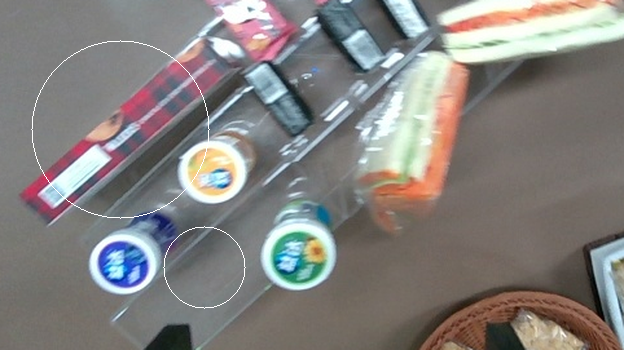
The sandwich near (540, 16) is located 313 mm from the end effector's fingertips.
